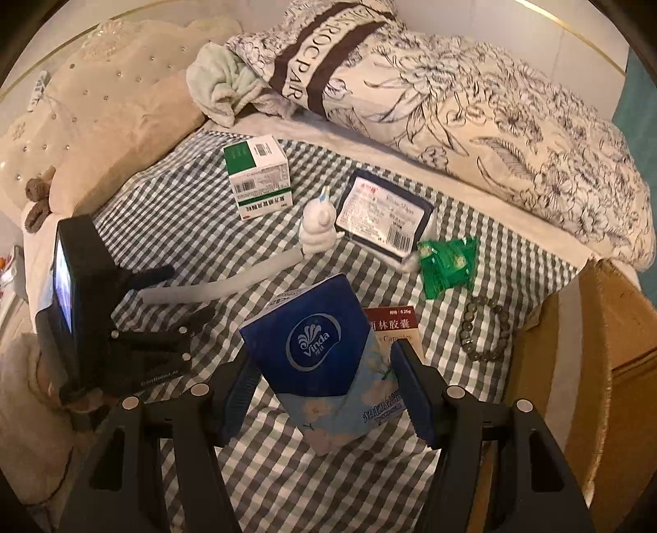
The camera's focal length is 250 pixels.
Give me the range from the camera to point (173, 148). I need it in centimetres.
45.3 cm.

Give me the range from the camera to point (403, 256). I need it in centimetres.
28.5 cm.

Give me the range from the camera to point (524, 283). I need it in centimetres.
27.8 cm.

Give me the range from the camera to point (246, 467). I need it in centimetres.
16.9 cm.

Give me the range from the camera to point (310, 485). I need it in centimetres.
16.2 cm.

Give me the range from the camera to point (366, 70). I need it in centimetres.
32.2 cm.

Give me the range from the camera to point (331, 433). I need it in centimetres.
9.8 cm.

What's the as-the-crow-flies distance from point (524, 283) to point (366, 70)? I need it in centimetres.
41.7 cm.

